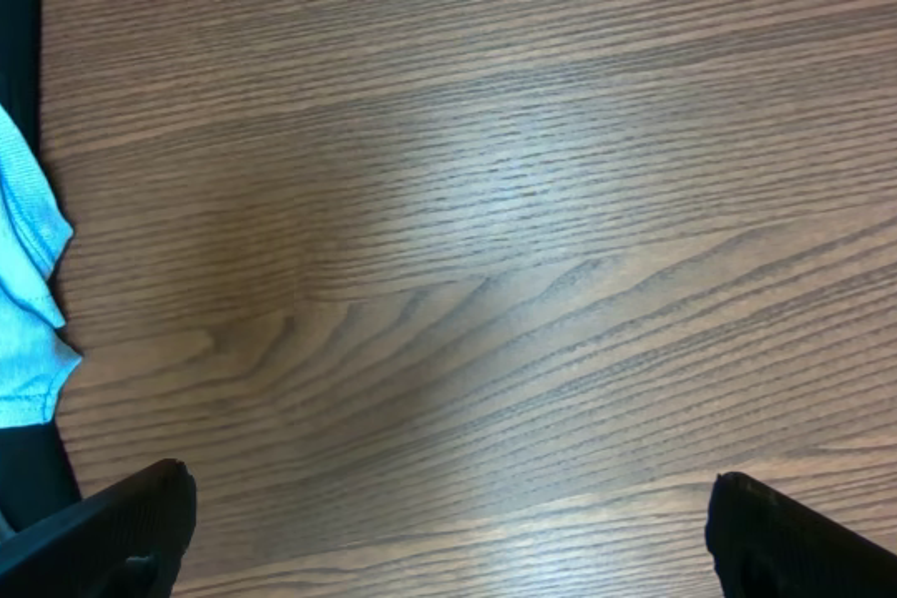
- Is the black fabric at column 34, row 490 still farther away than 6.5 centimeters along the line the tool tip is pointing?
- Yes
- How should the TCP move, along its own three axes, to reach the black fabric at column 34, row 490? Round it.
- In the gripper's frame, the offset from the fingertips to the black fabric at column 34, row 490 is 0.19 meters left, 0.12 meters down and 0.11 meters forward.
